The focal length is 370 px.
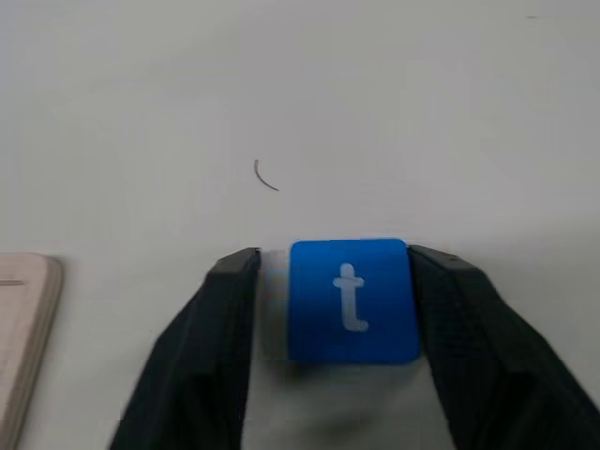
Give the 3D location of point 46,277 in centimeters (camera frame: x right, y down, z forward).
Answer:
(-7.3, 1.5, 10.8)

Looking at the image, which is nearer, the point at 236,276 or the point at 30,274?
the point at 236,276

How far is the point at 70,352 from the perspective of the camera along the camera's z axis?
0.10 metres

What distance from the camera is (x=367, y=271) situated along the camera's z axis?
95 millimetres

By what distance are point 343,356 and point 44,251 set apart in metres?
0.10

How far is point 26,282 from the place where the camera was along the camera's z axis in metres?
0.11

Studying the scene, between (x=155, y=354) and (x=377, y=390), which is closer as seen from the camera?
(x=155, y=354)

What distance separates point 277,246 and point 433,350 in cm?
5.1

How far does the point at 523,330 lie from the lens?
0.06 meters

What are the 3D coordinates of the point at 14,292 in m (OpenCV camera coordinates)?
(-0.082, 0.020, 0.108)

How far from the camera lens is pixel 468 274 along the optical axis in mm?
75

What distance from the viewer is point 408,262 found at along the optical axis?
0.315ft

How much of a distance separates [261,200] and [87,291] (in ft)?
0.19

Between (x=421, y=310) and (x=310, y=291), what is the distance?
0.090 feet

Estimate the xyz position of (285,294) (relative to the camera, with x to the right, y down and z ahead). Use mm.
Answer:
(-3, 20, 105)

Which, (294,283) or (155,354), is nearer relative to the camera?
(155,354)

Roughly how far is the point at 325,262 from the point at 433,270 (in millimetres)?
27

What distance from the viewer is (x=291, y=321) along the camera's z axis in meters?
0.09

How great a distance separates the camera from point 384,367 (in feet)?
0.31

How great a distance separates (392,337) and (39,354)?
0.10m

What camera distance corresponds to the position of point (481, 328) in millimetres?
65
